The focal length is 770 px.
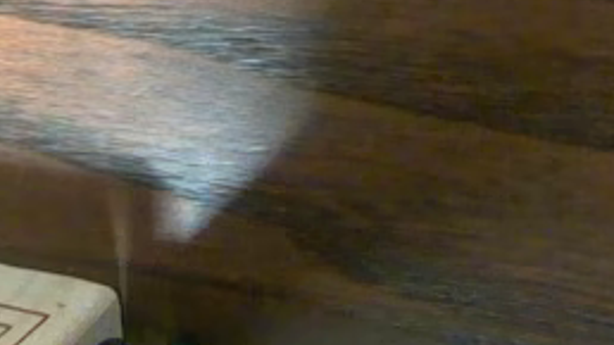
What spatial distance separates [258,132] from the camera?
88 millimetres

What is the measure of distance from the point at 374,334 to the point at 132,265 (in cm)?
3.0

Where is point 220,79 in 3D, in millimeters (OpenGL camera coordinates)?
(-10, 10, -86)

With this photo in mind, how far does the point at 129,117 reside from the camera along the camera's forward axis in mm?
91

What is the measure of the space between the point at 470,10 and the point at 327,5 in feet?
0.04

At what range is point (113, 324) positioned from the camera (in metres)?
0.10

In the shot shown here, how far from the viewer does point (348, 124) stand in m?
0.09

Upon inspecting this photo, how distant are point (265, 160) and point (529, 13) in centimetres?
3.0

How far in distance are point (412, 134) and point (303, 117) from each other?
0.037 feet

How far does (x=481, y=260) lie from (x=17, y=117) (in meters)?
0.06

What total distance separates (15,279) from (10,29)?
0.03 meters

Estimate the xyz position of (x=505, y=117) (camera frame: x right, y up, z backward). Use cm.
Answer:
(1.9, 0.5, -8.1)

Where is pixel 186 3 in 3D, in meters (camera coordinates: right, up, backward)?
(-0.013, 0.019, -0.085)

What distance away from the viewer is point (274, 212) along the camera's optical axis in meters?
0.09

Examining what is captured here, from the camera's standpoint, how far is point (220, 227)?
92 mm

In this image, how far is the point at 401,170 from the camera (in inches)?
3.36

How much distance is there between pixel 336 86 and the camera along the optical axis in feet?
0.28

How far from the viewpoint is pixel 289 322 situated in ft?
0.31
